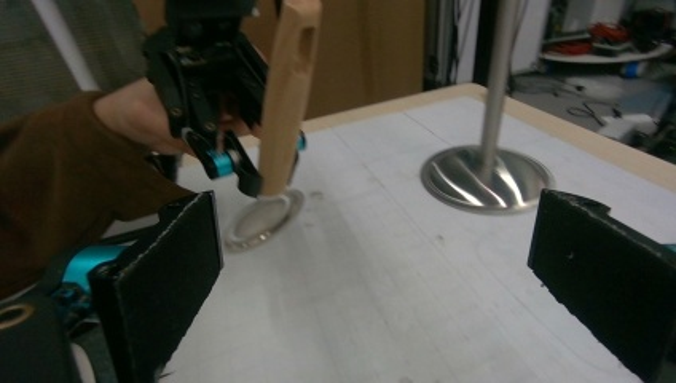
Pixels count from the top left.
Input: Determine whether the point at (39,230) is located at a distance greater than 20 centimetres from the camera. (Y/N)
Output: Y
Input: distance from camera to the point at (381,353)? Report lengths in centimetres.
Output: 24.7 centimetres
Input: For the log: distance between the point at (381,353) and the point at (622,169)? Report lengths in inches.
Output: 14.1 inches
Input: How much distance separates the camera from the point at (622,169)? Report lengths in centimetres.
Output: 39.5 centimetres
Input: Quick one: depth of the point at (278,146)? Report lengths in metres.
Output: 0.190 metres
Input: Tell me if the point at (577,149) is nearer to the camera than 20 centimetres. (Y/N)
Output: N
